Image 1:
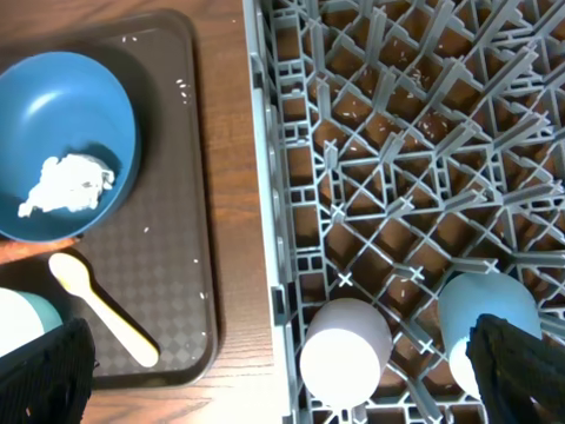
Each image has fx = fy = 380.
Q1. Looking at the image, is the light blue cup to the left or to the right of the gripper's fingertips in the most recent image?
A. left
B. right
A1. A. left

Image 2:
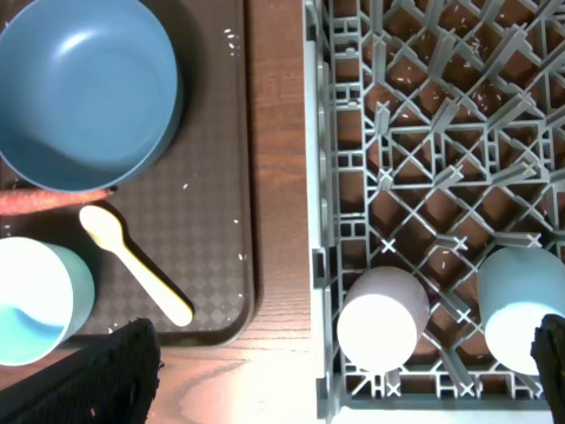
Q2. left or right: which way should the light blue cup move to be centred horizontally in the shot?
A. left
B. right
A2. B. right

